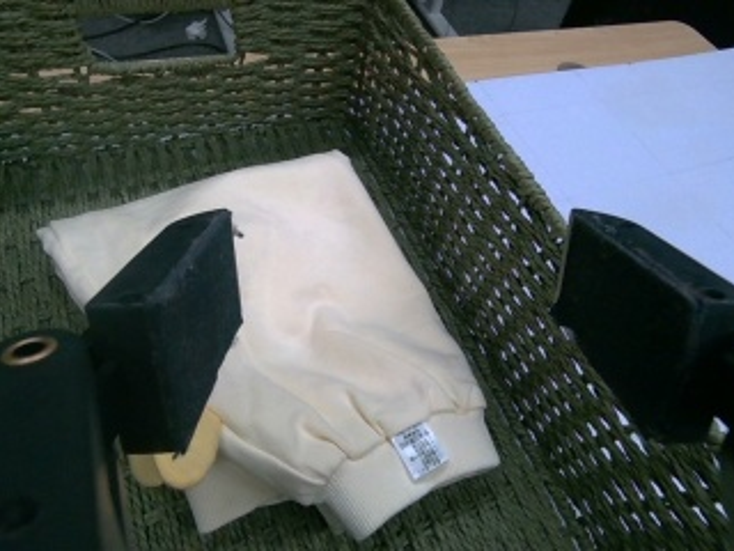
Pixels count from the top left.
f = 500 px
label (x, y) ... 420,451
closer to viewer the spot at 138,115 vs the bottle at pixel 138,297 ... Not in the image.
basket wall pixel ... 482,230
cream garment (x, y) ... 301,334
